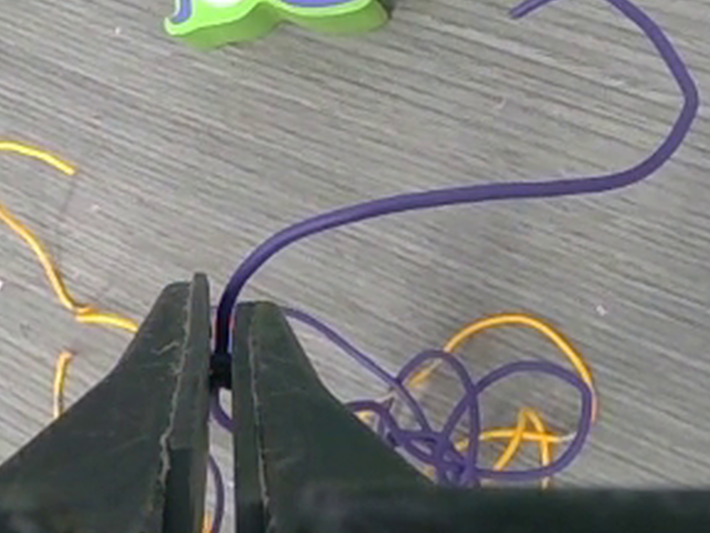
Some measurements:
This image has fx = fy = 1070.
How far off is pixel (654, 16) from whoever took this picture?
Approx. 250 mm.
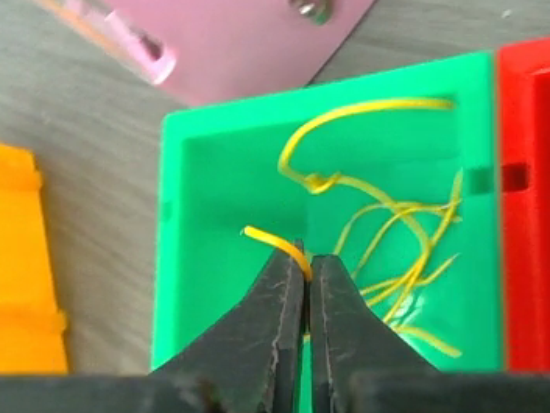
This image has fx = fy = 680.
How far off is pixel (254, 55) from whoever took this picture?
Approx. 278 mm.
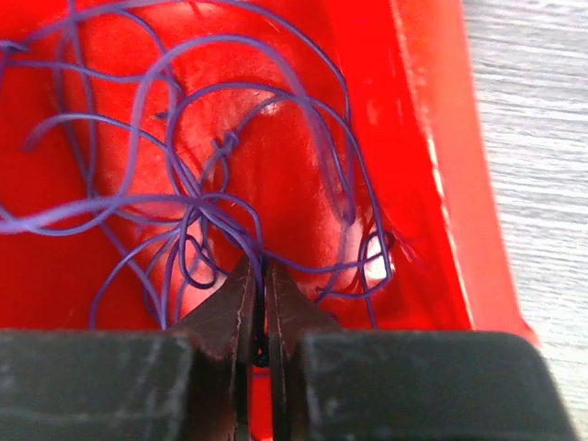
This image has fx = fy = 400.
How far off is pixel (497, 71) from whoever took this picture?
Approx. 132 mm.
